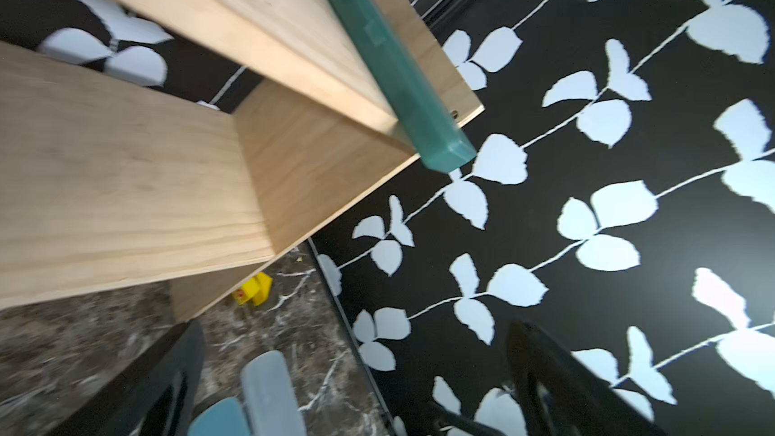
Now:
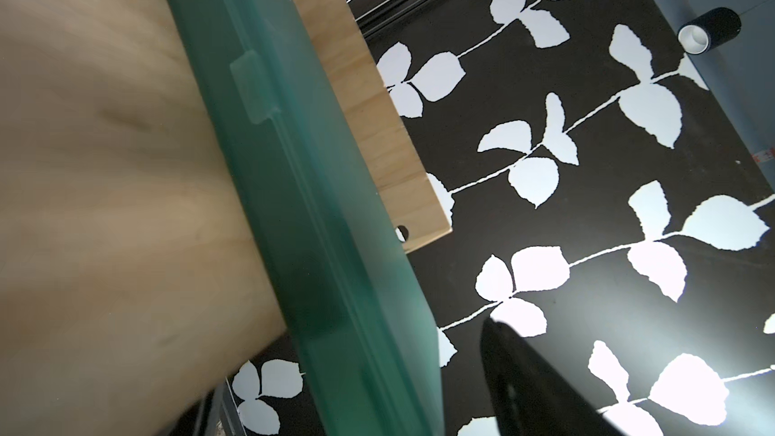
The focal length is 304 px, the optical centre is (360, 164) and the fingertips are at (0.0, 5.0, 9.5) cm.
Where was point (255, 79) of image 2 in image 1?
[375, 30]
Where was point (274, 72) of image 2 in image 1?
[384, 30]
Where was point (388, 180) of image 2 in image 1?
[443, 88]
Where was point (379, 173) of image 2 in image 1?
[437, 88]
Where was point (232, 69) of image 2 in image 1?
[364, 29]
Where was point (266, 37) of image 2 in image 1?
[377, 15]
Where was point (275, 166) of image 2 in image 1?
[389, 61]
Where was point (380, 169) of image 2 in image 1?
[439, 84]
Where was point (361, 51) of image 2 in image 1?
[422, 29]
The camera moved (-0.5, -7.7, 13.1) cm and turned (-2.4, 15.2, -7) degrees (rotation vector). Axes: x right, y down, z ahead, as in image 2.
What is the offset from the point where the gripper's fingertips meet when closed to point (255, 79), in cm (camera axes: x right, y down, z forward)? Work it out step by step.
In image 1: (375, 30)
Lens distortion: small, but non-square pixels can throw off triangulation
Depth by eye ≈ 7.9 cm
Right of the camera ≈ -2.7 cm
Down from the camera ≈ -2.0 cm
Offset = (right, down, depth) - fingertips = (-2.7, -2.0, 7.9) - (0.0, 5.0, 9.5) = (-2.7, -7.0, -1.6) cm
Between the fingers? no
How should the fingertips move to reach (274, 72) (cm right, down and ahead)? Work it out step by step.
In image 1: (384, 30)
Lens distortion: small, but non-square pixels can throw off triangulation
Depth by eye ≈ 8.0 cm
Right of the camera = (x - centre x) × depth / focal length = (274 - 360) × 8.0 / 304 = -2.3 cm
Down from the camera = (y - centre y) × depth / focal length = (72 - 164) × 8.0 / 304 = -2.4 cm
Offset = (right, down, depth) - fingertips = (-2.3, -2.4, 8.0) - (0.0, 5.0, 9.5) = (-2.3, -7.4, -1.5) cm
Between the fingers? no
